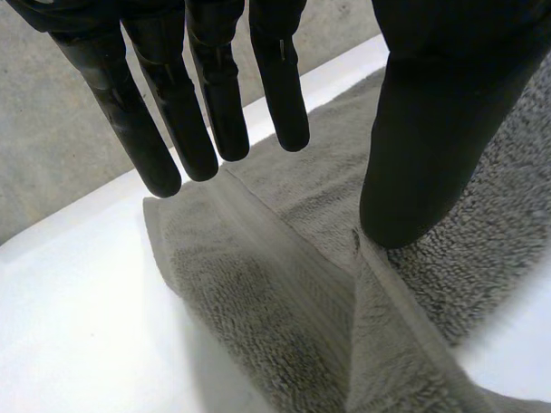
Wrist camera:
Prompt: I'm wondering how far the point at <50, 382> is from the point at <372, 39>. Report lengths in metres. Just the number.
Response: 0.768

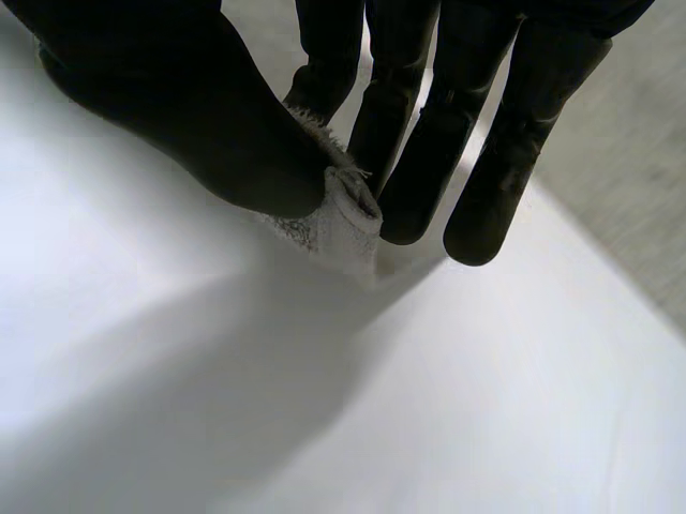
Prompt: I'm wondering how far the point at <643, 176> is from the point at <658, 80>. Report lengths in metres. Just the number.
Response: 0.111

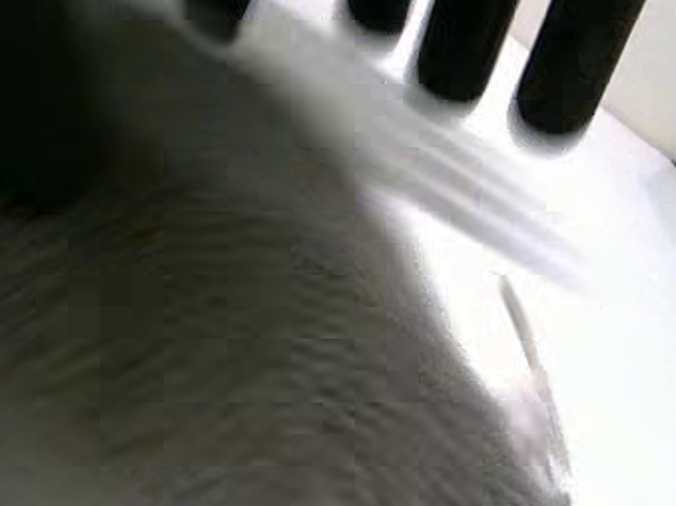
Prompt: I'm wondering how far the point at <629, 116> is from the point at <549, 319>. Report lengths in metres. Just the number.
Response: 0.453

